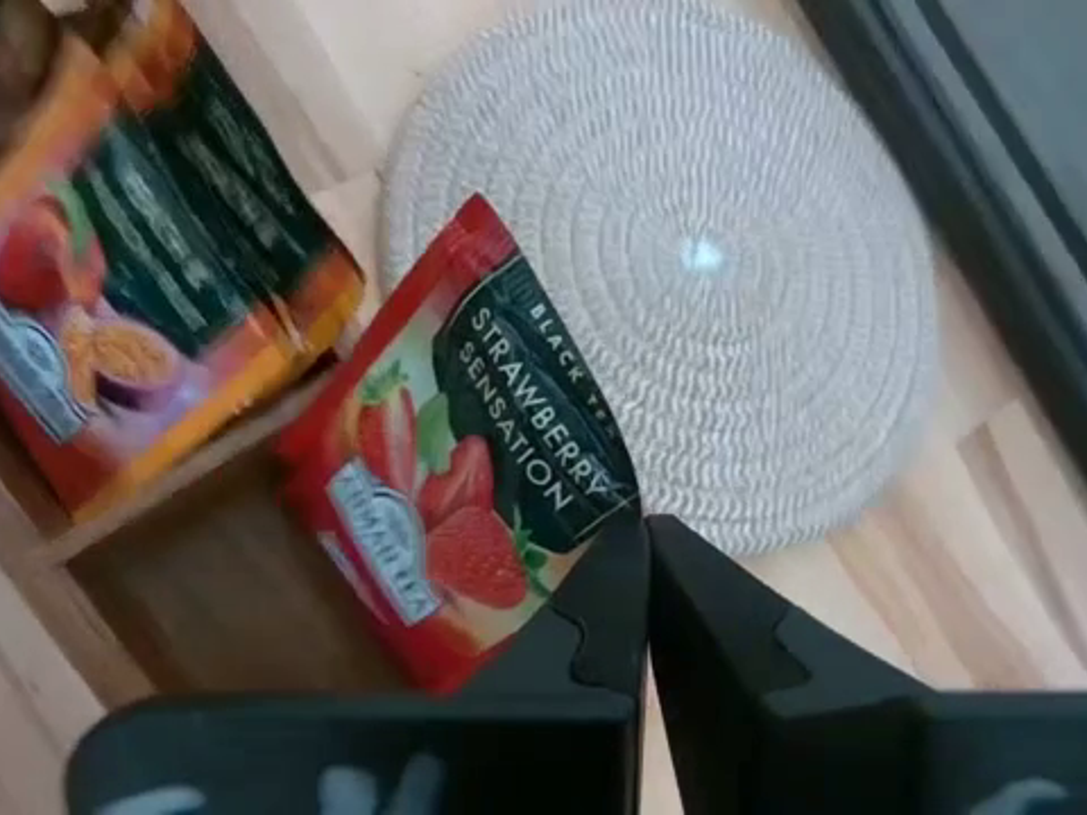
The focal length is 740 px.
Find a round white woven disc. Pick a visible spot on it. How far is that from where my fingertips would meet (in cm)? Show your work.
Where the fingertips would meet: pixel (642, 538), depth ≈ 10.9 cm
Round white woven disc: pixel (669, 150), depth ≈ 24.5 cm
Ahead = object depth − fingertip depth = 24.5 − 10.9 = 13.6 cm
Right of the fingertips ≈ 2.2 cm
Down from the fingertips ≈ -10.6 cm
Distance = √(ahead² + right² + down²) = √(13.6² + 2.2² + (-10.6)²) = 17.4 cm
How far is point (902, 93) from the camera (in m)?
0.273
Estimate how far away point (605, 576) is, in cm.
8.3
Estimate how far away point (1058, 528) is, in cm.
27.6
